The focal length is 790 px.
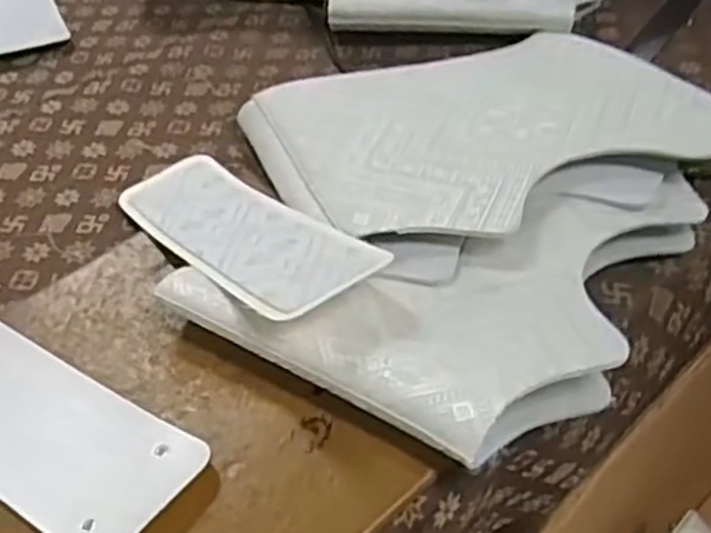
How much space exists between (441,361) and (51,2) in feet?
2.280

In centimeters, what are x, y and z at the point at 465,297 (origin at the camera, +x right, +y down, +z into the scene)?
(6.9, 2.0, 49.6)

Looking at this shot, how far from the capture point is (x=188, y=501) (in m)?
0.426

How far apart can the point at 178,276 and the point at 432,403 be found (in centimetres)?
18.9

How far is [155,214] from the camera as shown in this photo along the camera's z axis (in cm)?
61.0

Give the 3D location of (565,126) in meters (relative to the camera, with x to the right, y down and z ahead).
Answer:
(0.156, -0.104, 0.593)

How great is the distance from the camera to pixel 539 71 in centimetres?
68.3

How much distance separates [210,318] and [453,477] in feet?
0.576

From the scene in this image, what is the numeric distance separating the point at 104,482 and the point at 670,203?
0.403 metres

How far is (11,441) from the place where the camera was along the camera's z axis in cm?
47.0

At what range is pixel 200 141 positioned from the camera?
0.703 metres

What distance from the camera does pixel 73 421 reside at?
47.7cm

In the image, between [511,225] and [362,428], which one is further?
[511,225]

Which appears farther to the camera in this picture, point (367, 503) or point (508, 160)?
point (508, 160)

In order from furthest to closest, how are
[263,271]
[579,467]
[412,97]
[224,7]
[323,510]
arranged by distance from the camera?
[224,7]
[412,97]
[579,467]
[263,271]
[323,510]

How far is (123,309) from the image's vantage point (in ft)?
1.790

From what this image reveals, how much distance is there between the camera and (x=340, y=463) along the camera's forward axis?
44.2 cm

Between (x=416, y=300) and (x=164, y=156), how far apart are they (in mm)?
305

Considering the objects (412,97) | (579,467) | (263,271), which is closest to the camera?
(263,271)

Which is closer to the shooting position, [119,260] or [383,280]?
[383,280]

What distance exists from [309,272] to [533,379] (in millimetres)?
146

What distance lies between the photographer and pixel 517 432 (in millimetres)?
442

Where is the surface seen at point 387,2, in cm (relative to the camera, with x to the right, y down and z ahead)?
(3.0, -24.8, 75.0)
